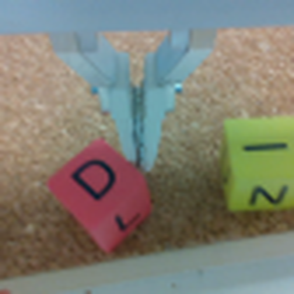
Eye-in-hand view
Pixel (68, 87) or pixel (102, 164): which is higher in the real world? Of pixel (68, 87) and pixel (102, 164), pixel (102, 164) is higher.
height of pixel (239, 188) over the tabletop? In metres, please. Measured up from the tabletop, pixel (239, 188) is at 0.025 metres.
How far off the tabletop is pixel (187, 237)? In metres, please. Measured up from the tabletop, pixel (187, 237) is at 0.000 metres.
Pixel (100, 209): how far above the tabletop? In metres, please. Relative to the tabletop, the height of pixel (100, 209) is 0.035 metres.
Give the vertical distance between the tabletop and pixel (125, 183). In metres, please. Pixel (125, 183) is 0.037 metres above the tabletop.
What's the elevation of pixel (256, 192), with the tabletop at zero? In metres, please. Pixel (256, 192) is 0.021 metres above the tabletop.
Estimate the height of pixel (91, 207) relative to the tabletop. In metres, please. Measured up from the tabletop, pixel (91, 207) is at 0.035 metres.
